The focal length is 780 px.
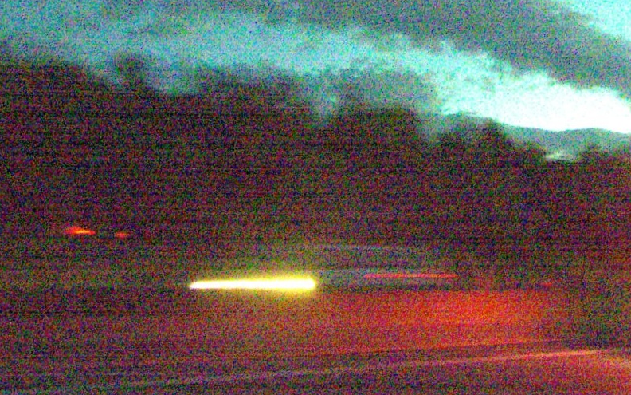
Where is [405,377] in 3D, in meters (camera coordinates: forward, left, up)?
(8.88, -1.03, -1.98)

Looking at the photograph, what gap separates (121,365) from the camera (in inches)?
365

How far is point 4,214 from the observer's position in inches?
1343

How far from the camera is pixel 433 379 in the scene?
8.74m

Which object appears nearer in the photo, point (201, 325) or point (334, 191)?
point (201, 325)

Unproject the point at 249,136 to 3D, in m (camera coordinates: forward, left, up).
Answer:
(46.84, 3.88, 3.47)

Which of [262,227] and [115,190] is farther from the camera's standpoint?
[262,227]

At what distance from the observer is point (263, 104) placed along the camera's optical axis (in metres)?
60.5

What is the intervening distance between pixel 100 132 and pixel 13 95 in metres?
4.34

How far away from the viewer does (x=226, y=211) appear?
38305 millimetres

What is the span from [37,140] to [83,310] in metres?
29.4

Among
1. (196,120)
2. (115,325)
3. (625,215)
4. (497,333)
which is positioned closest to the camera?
(115,325)

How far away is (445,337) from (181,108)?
3708 cm

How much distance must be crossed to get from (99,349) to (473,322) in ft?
19.5

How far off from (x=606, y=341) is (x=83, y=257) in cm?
2755

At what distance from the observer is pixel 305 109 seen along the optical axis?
152ft

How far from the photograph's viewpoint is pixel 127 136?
38922 millimetres

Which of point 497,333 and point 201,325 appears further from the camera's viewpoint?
point 497,333

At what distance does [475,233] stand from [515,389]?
38154mm

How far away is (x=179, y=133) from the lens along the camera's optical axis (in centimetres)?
4050

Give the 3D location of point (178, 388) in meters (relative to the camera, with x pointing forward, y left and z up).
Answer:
(7.95, 1.41, -1.88)

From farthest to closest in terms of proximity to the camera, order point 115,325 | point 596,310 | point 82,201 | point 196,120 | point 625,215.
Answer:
point 625,215 → point 196,120 → point 82,201 → point 115,325 → point 596,310

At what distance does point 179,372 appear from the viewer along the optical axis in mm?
8931
